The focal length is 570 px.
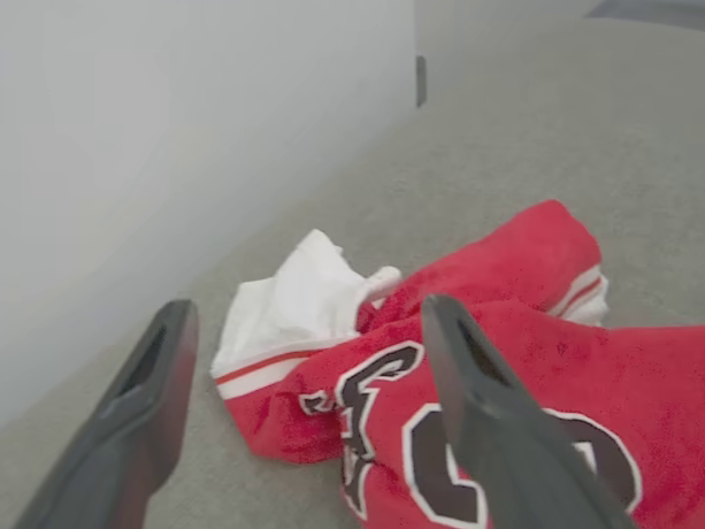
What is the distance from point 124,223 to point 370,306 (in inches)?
9.87

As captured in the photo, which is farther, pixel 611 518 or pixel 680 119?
pixel 680 119

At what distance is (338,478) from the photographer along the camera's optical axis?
10.54 inches

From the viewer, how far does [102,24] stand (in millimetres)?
363

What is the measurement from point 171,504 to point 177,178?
10.70 inches

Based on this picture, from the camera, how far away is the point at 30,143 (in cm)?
36.3

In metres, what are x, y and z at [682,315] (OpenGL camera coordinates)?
(0.169, -0.026, -0.304)

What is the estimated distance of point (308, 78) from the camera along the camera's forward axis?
1.699 ft

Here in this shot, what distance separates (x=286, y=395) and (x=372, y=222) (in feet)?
0.531

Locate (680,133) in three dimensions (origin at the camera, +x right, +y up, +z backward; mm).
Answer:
(241, 97, -426)

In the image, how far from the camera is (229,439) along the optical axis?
291 mm

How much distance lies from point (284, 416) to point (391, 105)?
0.431 metres

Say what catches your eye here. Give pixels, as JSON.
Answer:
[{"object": "garment", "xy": [683, 428]}]

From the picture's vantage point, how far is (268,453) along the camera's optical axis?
0.911 feet

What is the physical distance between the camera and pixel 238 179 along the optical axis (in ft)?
1.668

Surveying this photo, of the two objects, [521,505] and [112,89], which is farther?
[112,89]

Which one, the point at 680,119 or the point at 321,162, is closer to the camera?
the point at 680,119

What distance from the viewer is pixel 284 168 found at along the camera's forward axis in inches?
21.39
